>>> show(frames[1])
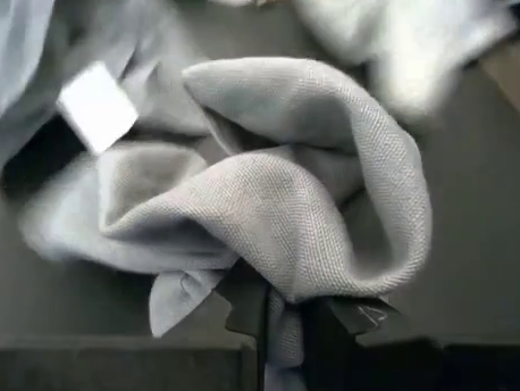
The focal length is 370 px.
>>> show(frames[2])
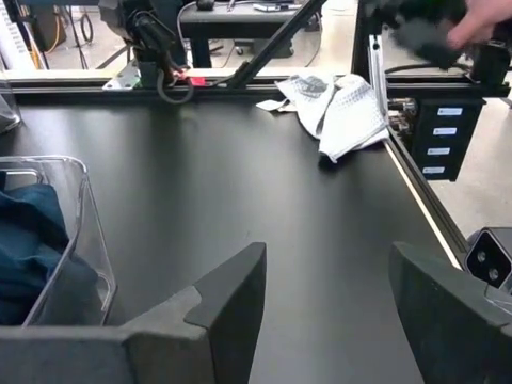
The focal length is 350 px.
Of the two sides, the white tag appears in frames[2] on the right.
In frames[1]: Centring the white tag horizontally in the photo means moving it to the right.
